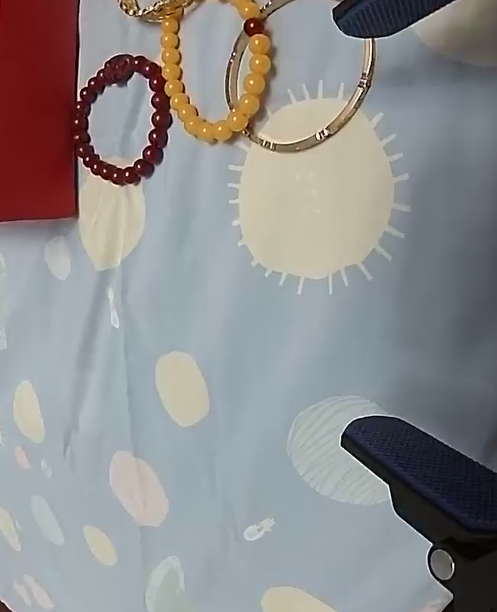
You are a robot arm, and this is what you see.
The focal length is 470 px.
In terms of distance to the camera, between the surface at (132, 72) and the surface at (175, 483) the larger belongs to the surface at (175, 483).
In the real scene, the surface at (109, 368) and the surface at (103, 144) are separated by 4.4 inches, point to point.
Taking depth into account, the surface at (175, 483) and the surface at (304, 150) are 6.5 inches apart.
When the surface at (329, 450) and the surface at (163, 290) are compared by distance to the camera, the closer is the surface at (329, 450).
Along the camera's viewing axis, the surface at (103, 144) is 8.1 inches out.
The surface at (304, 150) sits 5.9 inches from the camera.
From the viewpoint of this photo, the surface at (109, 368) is 9.1 inches away.
